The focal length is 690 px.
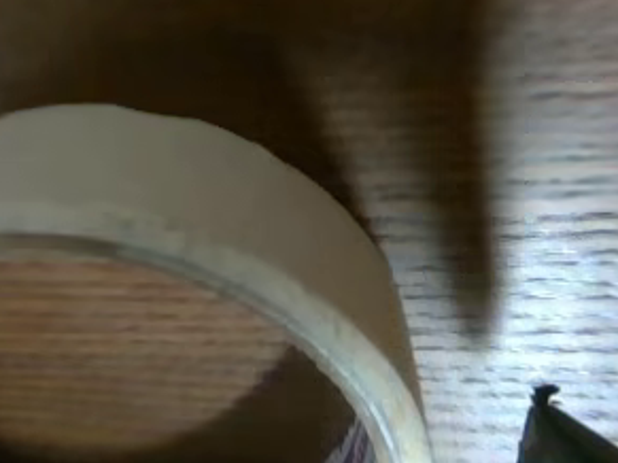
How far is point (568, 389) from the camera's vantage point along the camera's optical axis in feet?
0.376

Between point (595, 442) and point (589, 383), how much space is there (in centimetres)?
3.1

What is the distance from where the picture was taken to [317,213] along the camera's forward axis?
0.087m

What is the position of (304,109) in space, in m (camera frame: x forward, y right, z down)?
(0.088, -0.001, -0.016)

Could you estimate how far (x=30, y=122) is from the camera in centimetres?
8.3

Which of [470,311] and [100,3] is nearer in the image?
[100,3]

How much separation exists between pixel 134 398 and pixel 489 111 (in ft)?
0.241

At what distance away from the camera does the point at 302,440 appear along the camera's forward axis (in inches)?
4.77

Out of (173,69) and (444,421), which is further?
(444,421)

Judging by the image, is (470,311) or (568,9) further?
(470,311)

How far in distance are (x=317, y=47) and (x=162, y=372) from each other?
0.060 meters

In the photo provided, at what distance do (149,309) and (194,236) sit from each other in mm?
41

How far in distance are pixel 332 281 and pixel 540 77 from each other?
0.120 ft

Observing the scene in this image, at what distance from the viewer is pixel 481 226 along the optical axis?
98 mm

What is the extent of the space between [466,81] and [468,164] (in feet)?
0.038

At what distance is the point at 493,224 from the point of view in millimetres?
98

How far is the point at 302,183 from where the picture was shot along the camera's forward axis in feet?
0.297

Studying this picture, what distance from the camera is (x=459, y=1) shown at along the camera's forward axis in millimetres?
81

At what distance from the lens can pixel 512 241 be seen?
9.9 cm

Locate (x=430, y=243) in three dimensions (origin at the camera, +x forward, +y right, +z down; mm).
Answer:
(99, 17, 1)

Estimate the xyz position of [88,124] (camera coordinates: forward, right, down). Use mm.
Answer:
(82, -27, -13)
